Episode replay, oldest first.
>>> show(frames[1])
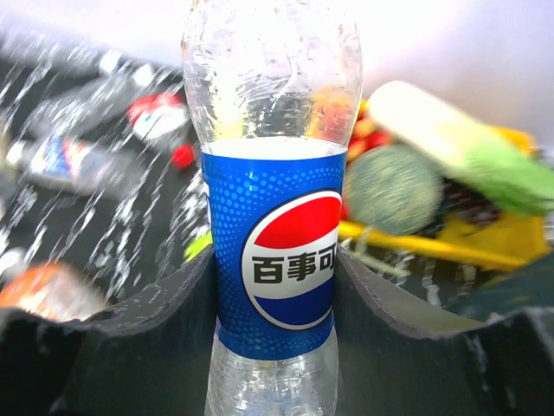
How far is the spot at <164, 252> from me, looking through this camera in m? 0.515
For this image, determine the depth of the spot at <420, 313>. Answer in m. 0.075
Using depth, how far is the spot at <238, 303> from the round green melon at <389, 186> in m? 0.312
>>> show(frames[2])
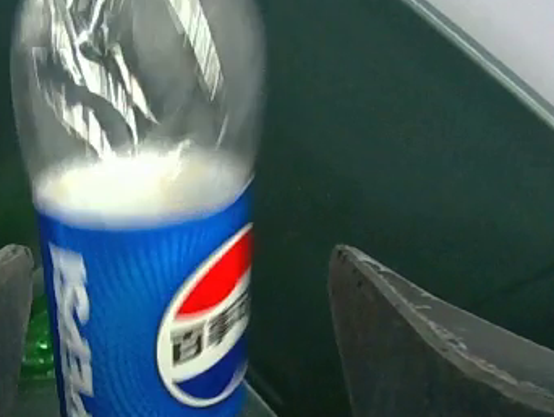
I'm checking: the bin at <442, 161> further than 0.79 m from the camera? Nope
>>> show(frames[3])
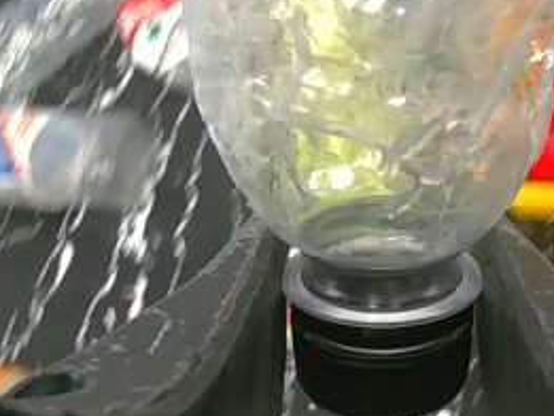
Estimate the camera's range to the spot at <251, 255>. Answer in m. 0.122
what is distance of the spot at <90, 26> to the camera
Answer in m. 0.722
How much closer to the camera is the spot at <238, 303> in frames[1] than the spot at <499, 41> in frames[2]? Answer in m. 0.212
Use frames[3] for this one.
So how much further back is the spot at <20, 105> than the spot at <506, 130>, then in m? 0.620
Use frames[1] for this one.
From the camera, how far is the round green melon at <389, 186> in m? 0.395
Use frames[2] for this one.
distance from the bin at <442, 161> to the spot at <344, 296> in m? 0.218
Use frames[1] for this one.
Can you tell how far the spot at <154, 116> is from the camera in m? 0.565
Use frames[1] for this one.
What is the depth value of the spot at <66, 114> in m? 0.559
